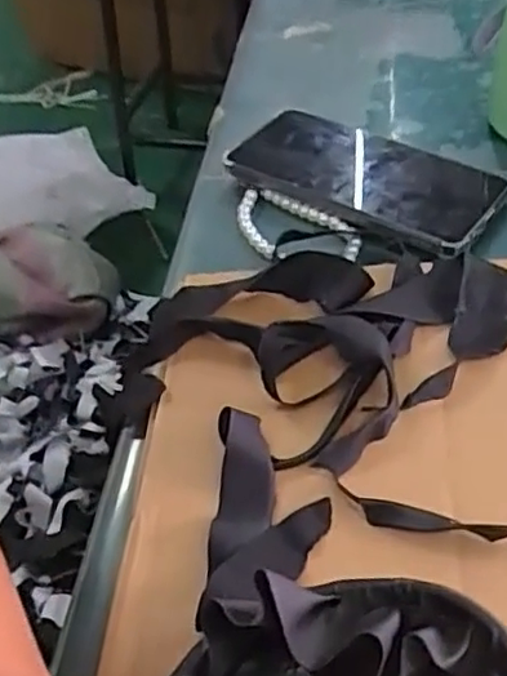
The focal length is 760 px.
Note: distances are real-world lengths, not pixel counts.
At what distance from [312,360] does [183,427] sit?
0.067 m

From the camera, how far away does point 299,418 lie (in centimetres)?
33.9

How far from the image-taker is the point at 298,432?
33.2 centimetres

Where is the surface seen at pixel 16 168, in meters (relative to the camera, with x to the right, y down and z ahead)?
(-0.485, -0.347, 1.680)

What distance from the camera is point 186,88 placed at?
8.088 feet

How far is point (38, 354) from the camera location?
1.378 metres

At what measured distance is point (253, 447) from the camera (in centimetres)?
31.3

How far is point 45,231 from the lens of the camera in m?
1.478

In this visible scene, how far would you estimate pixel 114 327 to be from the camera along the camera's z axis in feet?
5.091

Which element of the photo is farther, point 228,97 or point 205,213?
point 228,97

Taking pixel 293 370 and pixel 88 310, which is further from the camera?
pixel 88 310

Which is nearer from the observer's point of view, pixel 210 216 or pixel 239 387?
pixel 239 387

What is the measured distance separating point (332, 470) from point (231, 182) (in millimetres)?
240

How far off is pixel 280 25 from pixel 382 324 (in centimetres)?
41.0

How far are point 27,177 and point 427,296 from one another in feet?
4.596

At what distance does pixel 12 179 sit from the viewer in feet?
5.272

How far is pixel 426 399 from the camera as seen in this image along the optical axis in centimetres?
33.2

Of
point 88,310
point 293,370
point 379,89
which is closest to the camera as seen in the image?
point 293,370

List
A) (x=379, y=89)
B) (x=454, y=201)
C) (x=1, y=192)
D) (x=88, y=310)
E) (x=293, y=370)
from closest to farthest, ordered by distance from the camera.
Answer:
(x=293, y=370)
(x=454, y=201)
(x=379, y=89)
(x=88, y=310)
(x=1, y=192)

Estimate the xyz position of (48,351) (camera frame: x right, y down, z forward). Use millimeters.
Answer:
(-354, 27, 1386)

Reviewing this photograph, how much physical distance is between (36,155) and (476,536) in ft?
5.471

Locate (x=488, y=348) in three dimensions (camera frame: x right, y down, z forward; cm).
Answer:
(11.0, 0.5, 34.8)
